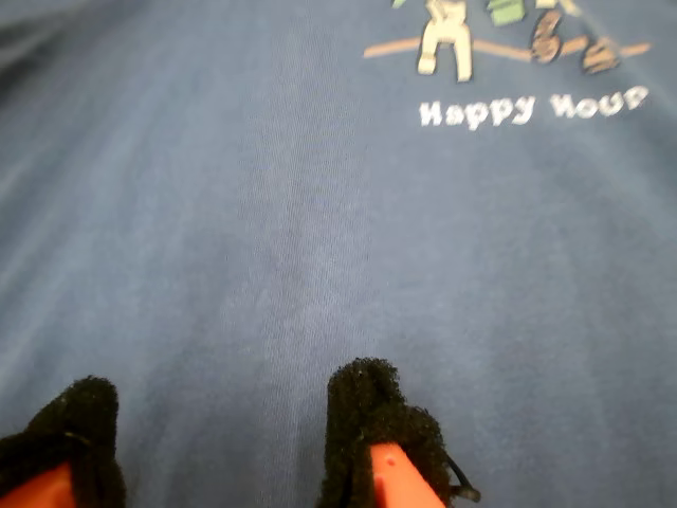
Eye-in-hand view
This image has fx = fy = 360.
The image puts the surface at <545, 431> at a depth of 91 millimeters.
The z-distance from the camera to the surface at <542, 77> is 131 millimeters.
The z-distance from the camera to the surface at <439, 128> is 129 millimeters.
The distance between the lens and the surface at <382, 50> is 147 millimeters.
The distance of the surface at <545, 431> from the surface at <426, 384> is about 30 millimeters.
